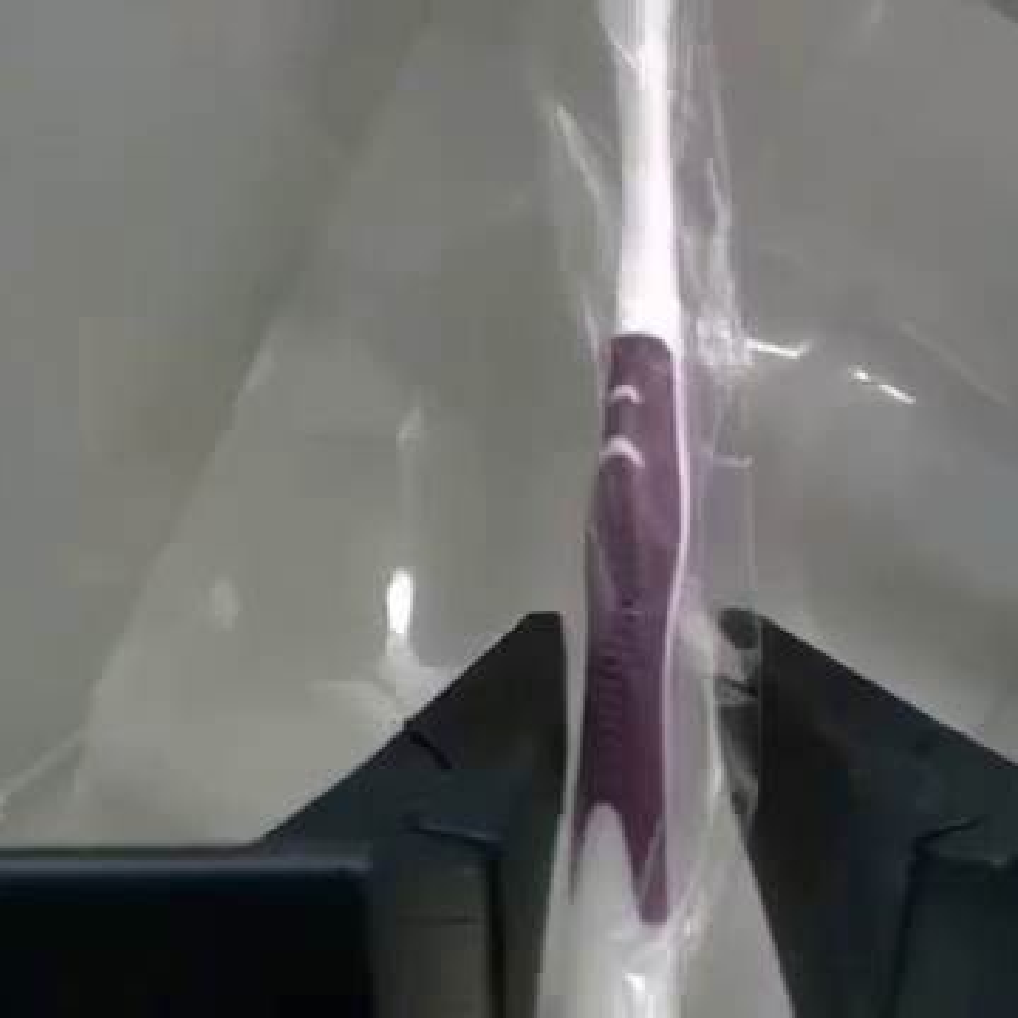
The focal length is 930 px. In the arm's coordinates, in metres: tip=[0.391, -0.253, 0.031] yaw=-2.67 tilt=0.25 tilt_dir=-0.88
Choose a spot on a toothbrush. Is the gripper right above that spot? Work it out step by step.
Toothbrush: pixel (637, 555)
Going straight down, the gripper lands at: (662, 659)
Offset right in the picture ≈ -0.003 m
Offset up in the picture ≈ 0.015 m
Picture right, in the arm's axes = (cos(yaw), sin(yaw)) = (cos(-2.67), sin(-2.67)) = (-0.891, -0.454)
Picture up, in the arm's axes = (-sin(yaw), cos(yaw)) = (0.454, -0.891)
Move = offset right · picture right + offset up · picture up = -0.003 · (-0.891, -0.454) + 0.015 · (0.454, -0.891) = (0.009, -0.012) m
Target = tip + move = (0.391, -0.253) + (0.009, -0.012) = (0.400, -0.265) m
Distance to move = √(0.009² + (-0.012)²) = 0.015 m
Lined up (within 0.02 m)? 0.015 < 0.02, so yes
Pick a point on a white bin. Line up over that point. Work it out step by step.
White bin: pixel (134, 383)
Going straight down, the gripper lands at: (662, 659)
Offset right in the picture ≈ -0.061 m
Offset up in the picture ≈ 0.031 m
Picture right, in the arm's axes = (cos(yaw), sin(yaw)) = (cos(-2.67), sin(-2.67)) = (-0.891, -0.454)
Picture up, in the arm's axes = (-sin(yaw), cos(yaw)) = (0.454, -0.891)
Move = offset right · picture right + offset up · picture up = -0.061 · (-0.891, -0.454) + 0.031 · (0.454, -0.891) = (0.068, 0.000) m
Target = tip + move = (0.391, -0.253) + (0.068, 0.000) = (0.459, -0.253) m
Distance to move = √(0.068² + 0.000²) = 0.068 m
Lined up to begin with (within 0.02 m)? 0.068 ≥ 0.02, so no
